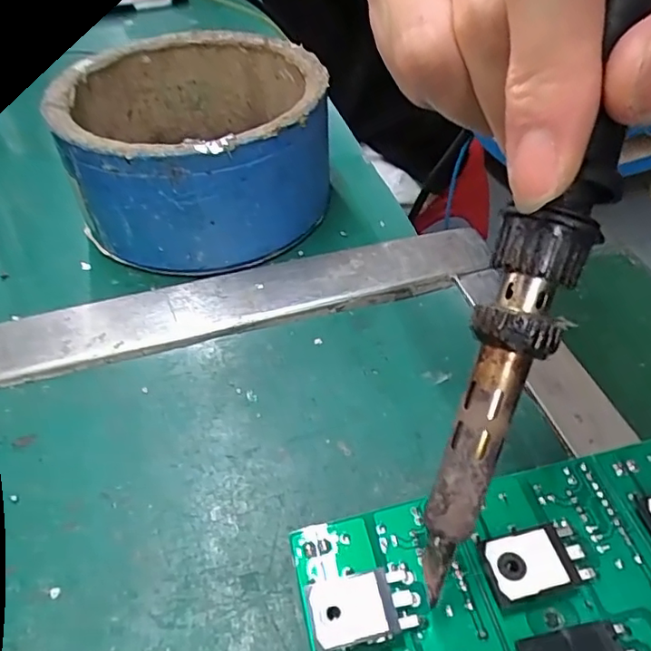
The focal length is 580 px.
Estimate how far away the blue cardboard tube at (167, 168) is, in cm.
27.5
